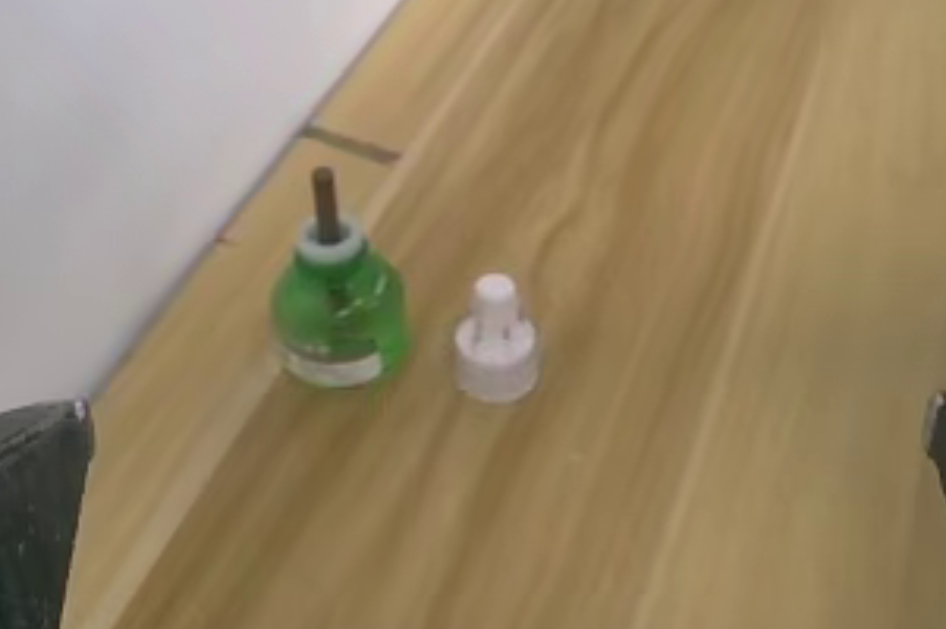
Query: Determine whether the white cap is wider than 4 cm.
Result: Nope
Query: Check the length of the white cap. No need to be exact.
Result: Approximately 4 cm
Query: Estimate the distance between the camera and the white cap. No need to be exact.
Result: Approximately 41 cm
